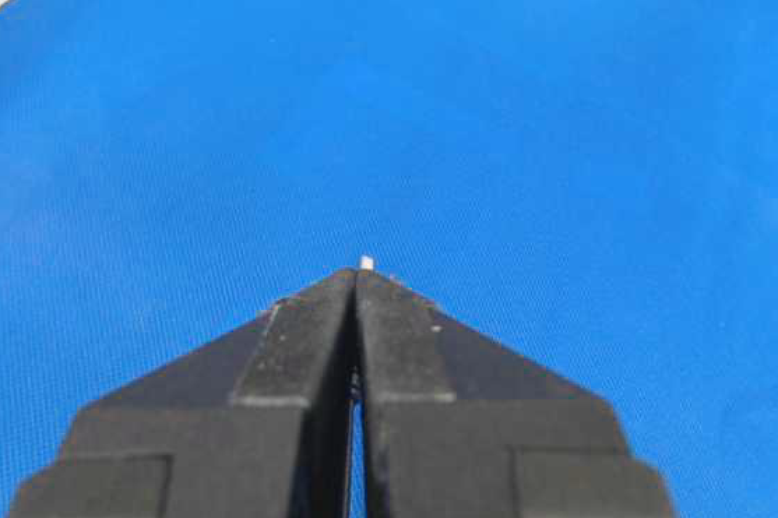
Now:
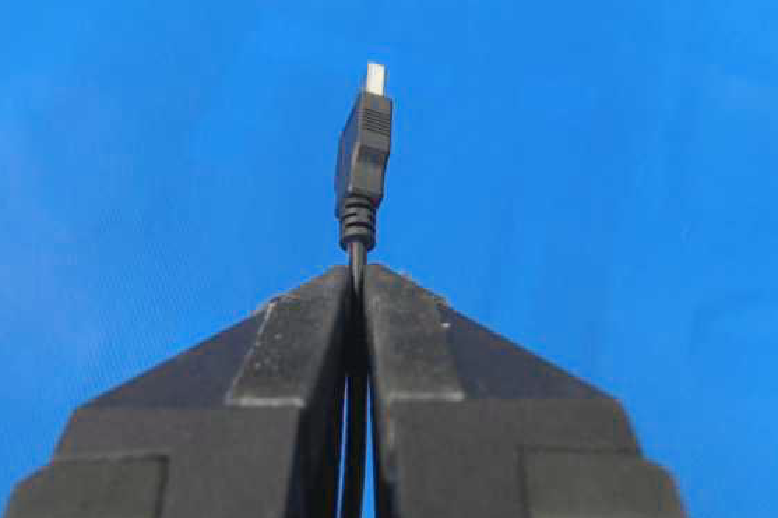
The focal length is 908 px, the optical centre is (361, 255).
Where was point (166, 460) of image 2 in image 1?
on the gripper
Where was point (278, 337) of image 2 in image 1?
on the gripper
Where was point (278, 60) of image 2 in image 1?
[356, 101]
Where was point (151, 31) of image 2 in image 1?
[241, 51]
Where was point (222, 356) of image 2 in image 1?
on the gripper
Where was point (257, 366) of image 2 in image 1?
on the gripper
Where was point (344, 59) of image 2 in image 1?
[418, 112]
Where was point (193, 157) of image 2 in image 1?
[264, 169]
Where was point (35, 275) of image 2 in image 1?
[95, 246]
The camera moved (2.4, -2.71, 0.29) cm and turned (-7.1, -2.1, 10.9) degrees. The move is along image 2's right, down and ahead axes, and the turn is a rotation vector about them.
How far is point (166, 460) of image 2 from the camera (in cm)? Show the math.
Same point in image 1: it moves with the camera, so can't triangulate
Depth by eye: about 8.0 cm
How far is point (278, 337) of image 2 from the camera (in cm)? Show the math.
Same point in image 1: it moves with the camera, so can't triangulate
Depth by eye: about 11.3 cm
